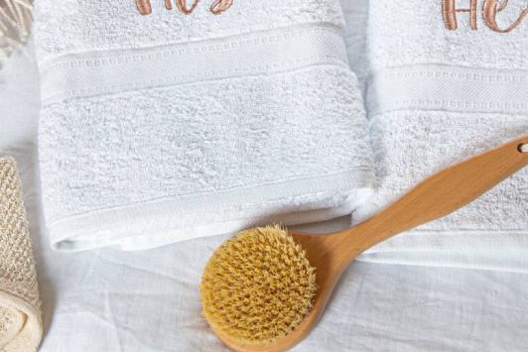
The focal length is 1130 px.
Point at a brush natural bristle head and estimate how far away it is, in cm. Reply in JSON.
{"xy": [257, 287], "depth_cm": 89.6}
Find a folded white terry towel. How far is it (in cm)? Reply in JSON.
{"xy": [189, 51], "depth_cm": 97.3}
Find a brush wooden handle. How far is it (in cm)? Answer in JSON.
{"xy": [442, 193], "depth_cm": 92.5}
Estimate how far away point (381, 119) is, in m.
0.977
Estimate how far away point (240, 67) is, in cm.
96.9
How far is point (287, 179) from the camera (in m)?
0.933
